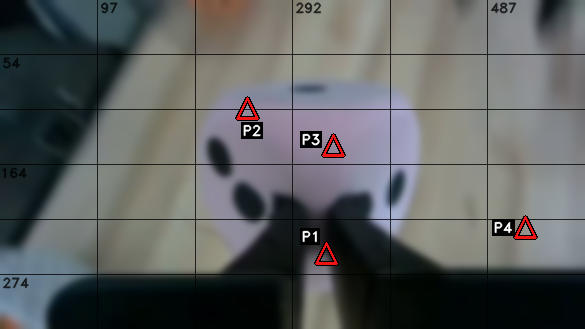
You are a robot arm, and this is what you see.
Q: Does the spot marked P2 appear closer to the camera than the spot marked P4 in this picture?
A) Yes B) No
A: A) Yes
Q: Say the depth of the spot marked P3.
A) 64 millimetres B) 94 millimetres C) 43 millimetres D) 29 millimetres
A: B) 94 millimetres
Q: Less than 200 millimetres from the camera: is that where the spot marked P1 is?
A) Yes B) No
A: A) Yes
